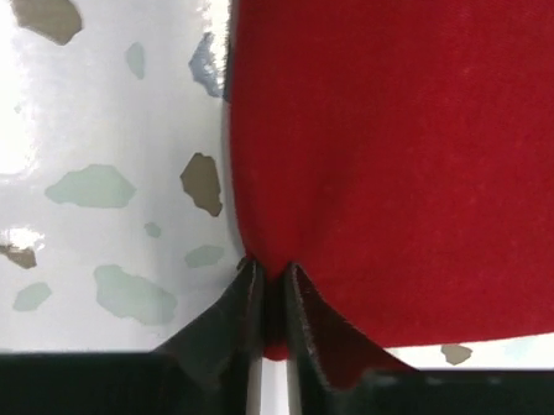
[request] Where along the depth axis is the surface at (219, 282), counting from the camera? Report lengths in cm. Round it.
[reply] Around 15 cm.
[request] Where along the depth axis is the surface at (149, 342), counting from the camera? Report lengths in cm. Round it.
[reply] Around 15 cm.
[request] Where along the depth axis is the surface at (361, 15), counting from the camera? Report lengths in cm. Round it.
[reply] Around 13 cm.
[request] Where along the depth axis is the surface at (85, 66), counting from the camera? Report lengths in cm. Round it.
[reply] Around 12 cm.
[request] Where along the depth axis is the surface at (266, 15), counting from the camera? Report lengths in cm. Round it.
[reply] Around 12 cm.
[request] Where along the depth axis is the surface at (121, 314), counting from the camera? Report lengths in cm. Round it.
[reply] Around 15 cm.
